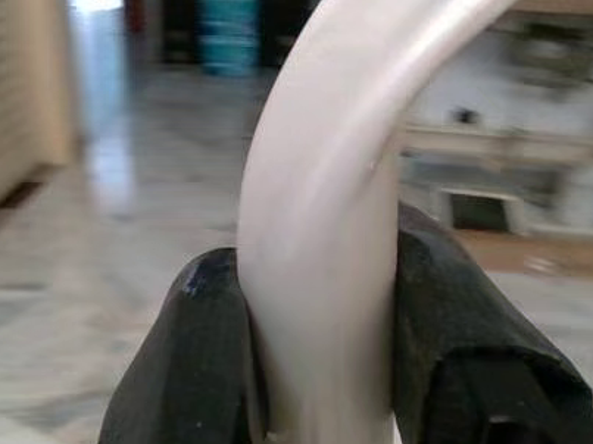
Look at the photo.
What's the camera depth reading for the spot at pixel (295, 319), in mm? Digits only.
Answer: 70
From this vantage point, how far off is the spot at pixel (306, 380), in mm? Digits only.
Answer: 75
what depth is the spot at pixel (267, 312) at
(in mm) Digits only.
Answer: 72
the depth at the spot at pixel (389, 221), in mm? Digits only.
Answer: 69
What depth would a depth sensor at the camera report for the spot at pixel (287, 99), in mm? Digits only.
Answer: 67
What distance separates the spot at pixel (330, 266) from the camera, in mm? Digits only.
Answer: 67
Say the depth of the spot at pixel (352, 378). (in mm) Digits only.
Answer: 76
